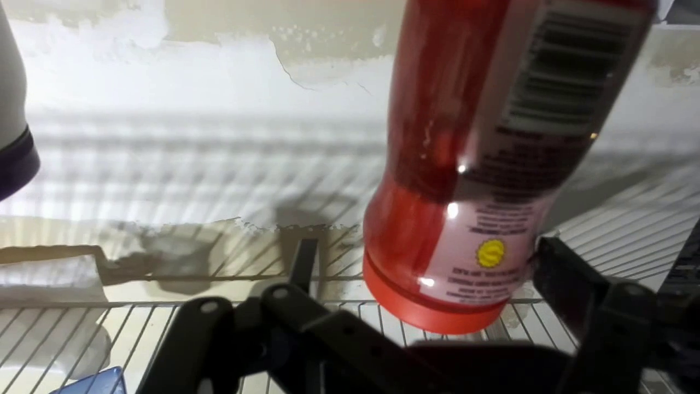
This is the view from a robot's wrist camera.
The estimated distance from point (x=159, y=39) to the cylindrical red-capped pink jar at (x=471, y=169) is 14.4 in.
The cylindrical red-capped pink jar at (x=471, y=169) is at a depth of 5.1 in.
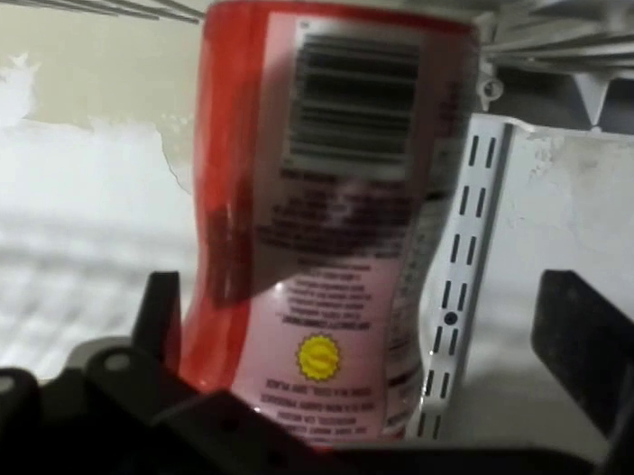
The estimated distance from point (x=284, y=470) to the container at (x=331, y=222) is 3.0 in.
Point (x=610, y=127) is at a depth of 13.3 in.
